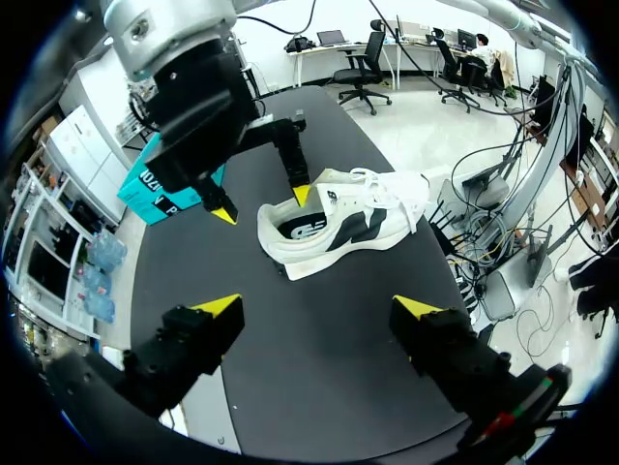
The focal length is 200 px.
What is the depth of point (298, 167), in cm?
18.8
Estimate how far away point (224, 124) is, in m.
0.097
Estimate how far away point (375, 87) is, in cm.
242.5
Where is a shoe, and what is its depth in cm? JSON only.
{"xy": [348, 218], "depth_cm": 26.0}
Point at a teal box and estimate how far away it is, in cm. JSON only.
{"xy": [153, 189], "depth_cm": 38.1}
